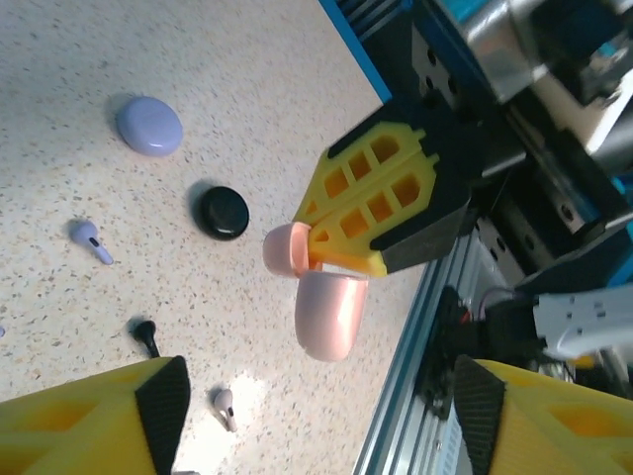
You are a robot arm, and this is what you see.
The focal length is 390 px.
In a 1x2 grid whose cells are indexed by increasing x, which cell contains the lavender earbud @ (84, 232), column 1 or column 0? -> column 0
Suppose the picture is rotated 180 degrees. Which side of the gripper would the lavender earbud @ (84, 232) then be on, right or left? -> right
